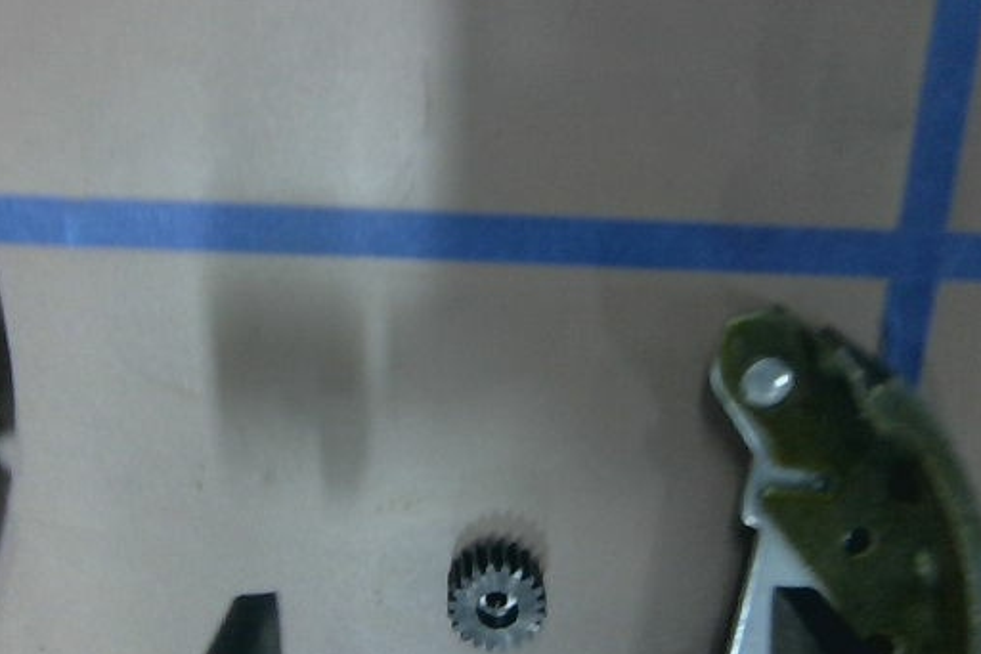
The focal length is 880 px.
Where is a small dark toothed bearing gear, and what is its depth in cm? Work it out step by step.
Position in the image: (496, 588)
Edges: (497, 540), (497, 649)
Apparent size = 649 − 540 = 109 px
Physical size ≈ 2.6 cm
Depth = focal length × physical size ÷ apparent size = 880 × 2.6 ÷ 109 = 21.0 cm
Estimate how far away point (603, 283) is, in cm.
19.5
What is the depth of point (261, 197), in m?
0.193
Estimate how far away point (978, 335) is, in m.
0.197
